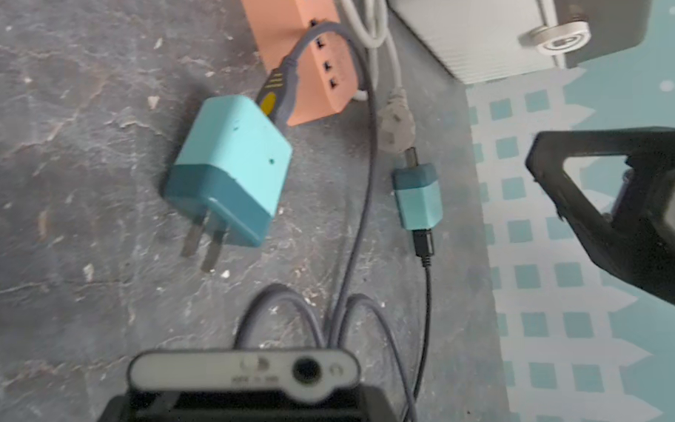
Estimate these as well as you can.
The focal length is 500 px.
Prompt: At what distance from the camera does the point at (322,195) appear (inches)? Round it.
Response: about 12 inches

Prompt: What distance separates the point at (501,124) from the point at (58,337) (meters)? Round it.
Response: about 0.79 meters

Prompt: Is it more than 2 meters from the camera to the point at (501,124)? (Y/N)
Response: N

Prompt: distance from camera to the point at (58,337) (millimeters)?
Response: about 134 millimeters

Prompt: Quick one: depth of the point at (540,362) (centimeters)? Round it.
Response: about 76 centimeters

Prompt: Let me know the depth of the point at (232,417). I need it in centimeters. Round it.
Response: about 8 centimeters

